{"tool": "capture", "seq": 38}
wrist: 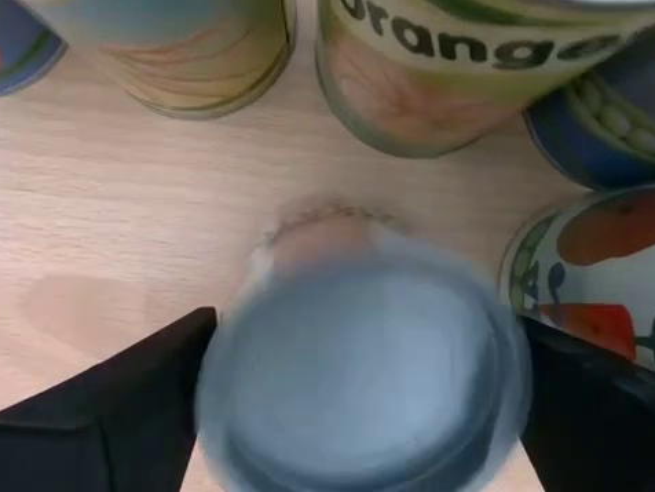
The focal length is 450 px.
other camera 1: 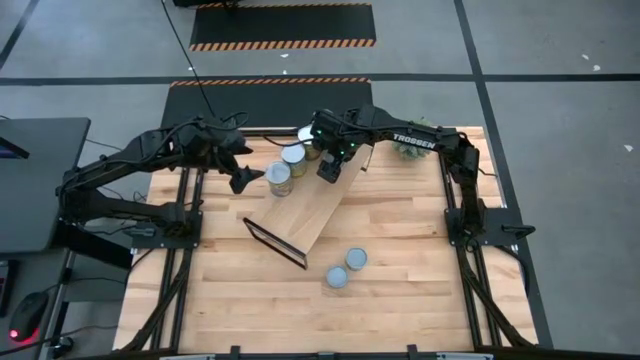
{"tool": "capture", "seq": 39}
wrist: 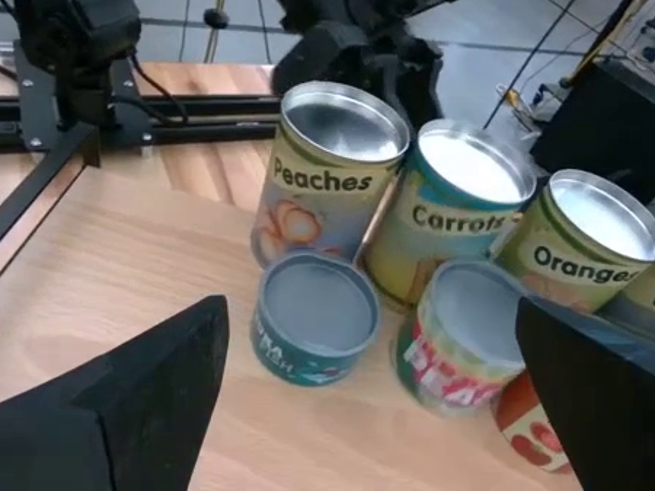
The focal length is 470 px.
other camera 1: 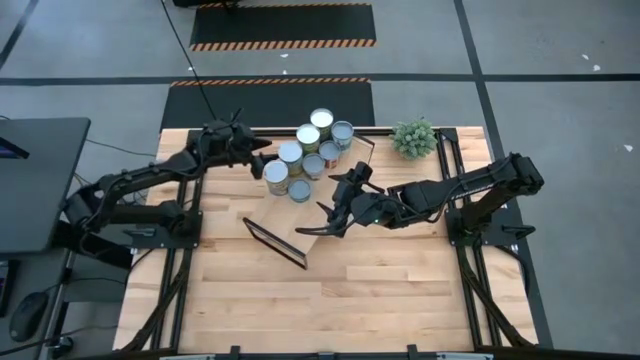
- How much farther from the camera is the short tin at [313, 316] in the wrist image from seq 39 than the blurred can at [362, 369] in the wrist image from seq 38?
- 14.5 centimetres.
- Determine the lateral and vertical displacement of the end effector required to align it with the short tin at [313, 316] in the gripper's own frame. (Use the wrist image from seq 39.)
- 2.1 centimetres left, 6.6 centimetres down.
